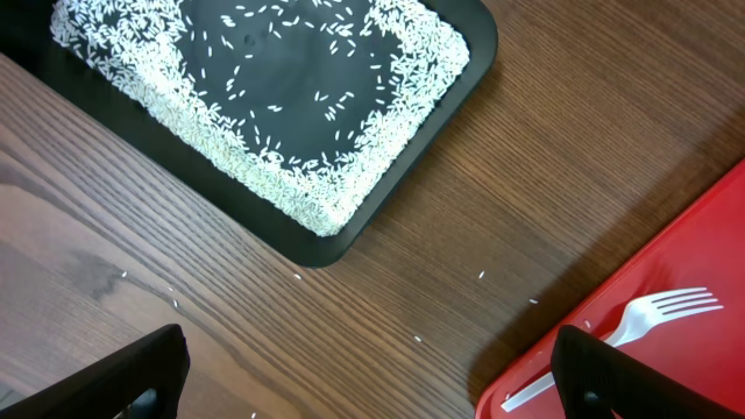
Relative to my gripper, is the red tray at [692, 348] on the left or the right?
Right!
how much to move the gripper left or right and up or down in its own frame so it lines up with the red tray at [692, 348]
Shift 23.4 cm right and 13.9 cm down.
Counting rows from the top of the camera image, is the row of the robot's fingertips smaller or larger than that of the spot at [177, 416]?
The row number is smaller for the robot's fingertips.
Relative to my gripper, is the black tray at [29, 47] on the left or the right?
Left!
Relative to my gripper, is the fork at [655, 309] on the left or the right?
Right!
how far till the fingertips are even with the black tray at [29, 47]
That'd be 20.1 cm.
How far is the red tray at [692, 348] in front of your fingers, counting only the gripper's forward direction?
13.2 cm forward.
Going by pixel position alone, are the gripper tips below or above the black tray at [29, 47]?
The gripper tips appear below the black tray at [29, 47] in the image.
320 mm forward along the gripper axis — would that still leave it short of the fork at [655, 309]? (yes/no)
No.
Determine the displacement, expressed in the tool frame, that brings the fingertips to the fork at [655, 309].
It's 20.1 cm right, 10.8 cm down and 13.8 cm forward in the gripper's frame.
